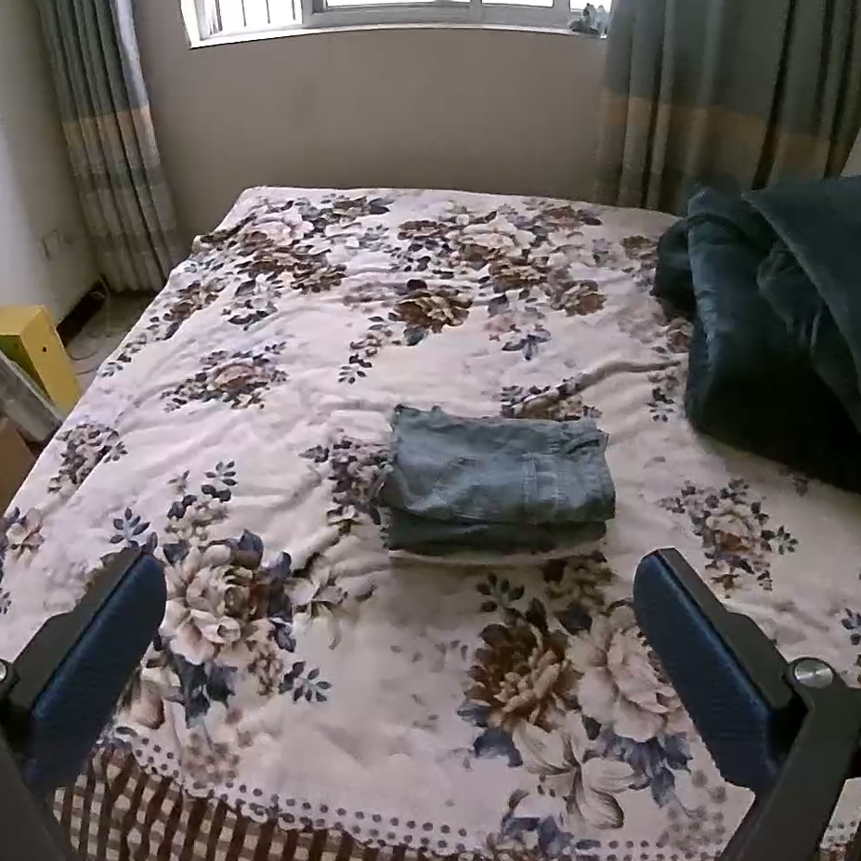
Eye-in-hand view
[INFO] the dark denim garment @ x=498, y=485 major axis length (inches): 12.3
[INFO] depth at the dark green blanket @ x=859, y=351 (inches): 29.7
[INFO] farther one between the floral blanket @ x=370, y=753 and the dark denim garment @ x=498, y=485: dark denim garment
